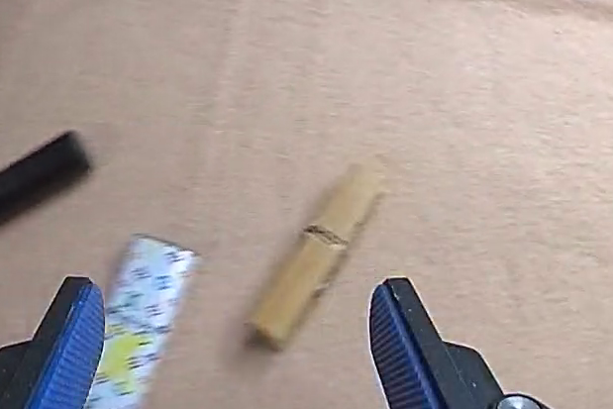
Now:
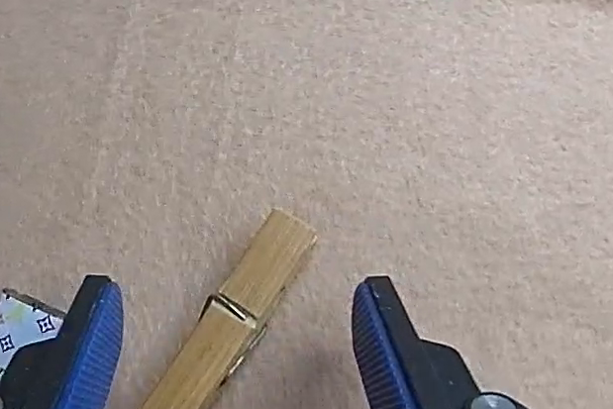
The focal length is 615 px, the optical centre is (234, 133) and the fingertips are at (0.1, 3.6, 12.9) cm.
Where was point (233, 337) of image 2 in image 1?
[324, 258]
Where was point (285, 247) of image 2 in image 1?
[360, 193]
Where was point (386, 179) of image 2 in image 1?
[433, 146]
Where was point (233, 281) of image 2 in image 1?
[321, 220]
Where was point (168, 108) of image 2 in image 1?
[267, 97]
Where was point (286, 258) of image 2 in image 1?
[361, 202]
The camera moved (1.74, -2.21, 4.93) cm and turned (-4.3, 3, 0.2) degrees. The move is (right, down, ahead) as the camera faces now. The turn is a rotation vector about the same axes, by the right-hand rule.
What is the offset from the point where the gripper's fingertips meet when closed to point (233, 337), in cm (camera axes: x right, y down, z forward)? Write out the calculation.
Same point in image 1: (324, 258)
Lens distortion: small
Without the rotation = (324, 258) rotated by (4.3, -3, -0.2) degrees = (291, 210)
Shift in y = 210 − 337 = -127 px
Pixels from centre = 210 − 133 = 77 px
Depth = (focal length × move down − pixels from centre × move ahead) ÷ shift = (615 × (-2.21) − 77 × 4.93) ÷ (-127) = (-1359.15 − 379.61) ÷ (-127) = -1738.76 ÷ (-127) = 13.7 cm
Right of the camera ≈ 0.0 cm
Down from the camera ≈ 4.7 cm
From the fingertips = (right, down, depth) − fingertips = (0.0, 4.7, 13.7) − (0.1, 3.6, 12.9) = (-0.1, 1.1, 0.8) cm
Between the fingers? maybe
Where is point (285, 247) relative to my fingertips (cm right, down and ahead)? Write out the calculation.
Same point in image 1: (360, 193)
Lens distortion: small
Without the rotation = (360, 193) rotated by (4.3, -3, -0.2) degrees = (326, 146)
Shift in y = 146 − 247 = -101 px
Pixels from centre = 146 − 133 = 13 px
Depth = (focal length × move down − pixels from centre × move ahead) ÷ shift = (615 × (-2.21) − 13 × 4.93) ÷ (-101) = (-1359.15 − 64.09) ÷ (-101) = -1423.24 ÷ (-101) = 14.1 cm
Right of the camera = (x − centre x) × depth ÷ focal length = (285 − 234) × 14.1 ÷ 615 = 1.2 cm
Down from the camera = (y − centre y) × depth ÷ focal length = (247 − 133) × 14.1 ÷ 615 = 2.6 cm
From the fingertips = (right, down, depth) − fingertips = (1.2, 2.6, 14.1) − (0.1, 3.6, 12.9) = (1.1, -1.0, 1.2) cm
Between the fingers? maybe
